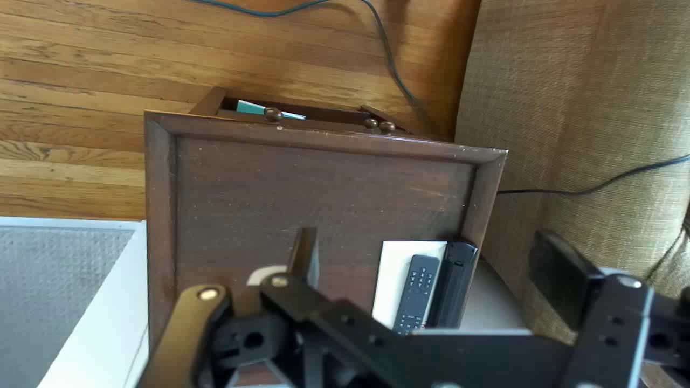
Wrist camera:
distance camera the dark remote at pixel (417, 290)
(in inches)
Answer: Approx. 24.7 in.
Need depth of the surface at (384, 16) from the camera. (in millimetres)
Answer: Approx. 1161 mm.
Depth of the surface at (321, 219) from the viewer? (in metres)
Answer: Approx. 0.578 m.
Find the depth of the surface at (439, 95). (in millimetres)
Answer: Approx. 1280 mm.
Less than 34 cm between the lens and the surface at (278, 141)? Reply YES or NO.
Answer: NO.
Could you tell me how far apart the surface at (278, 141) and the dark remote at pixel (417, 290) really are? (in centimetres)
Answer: Approx. 31.8 cm.
